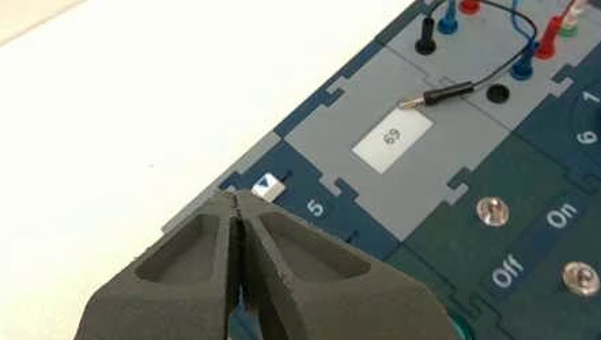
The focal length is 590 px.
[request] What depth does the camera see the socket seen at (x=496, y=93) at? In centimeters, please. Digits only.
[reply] 39.4
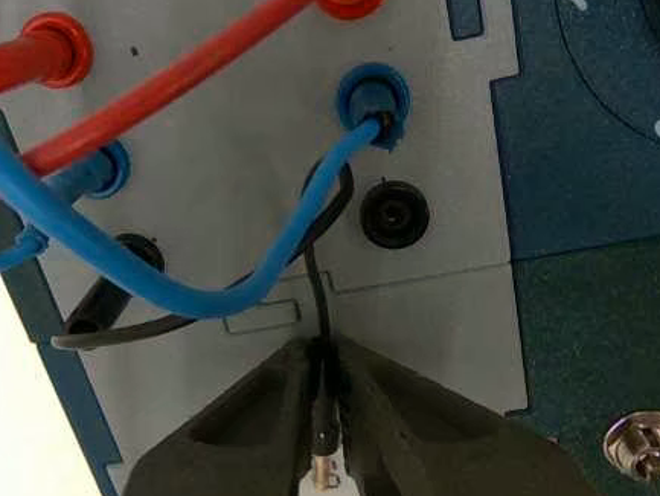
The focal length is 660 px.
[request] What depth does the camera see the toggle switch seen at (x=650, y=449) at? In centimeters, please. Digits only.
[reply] 14.7
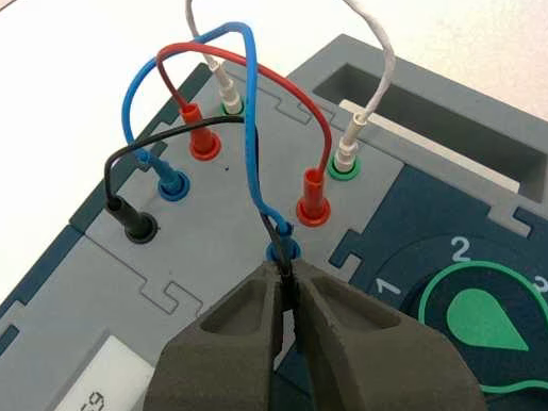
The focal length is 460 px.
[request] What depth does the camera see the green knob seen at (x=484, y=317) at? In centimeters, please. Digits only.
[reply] 15.0
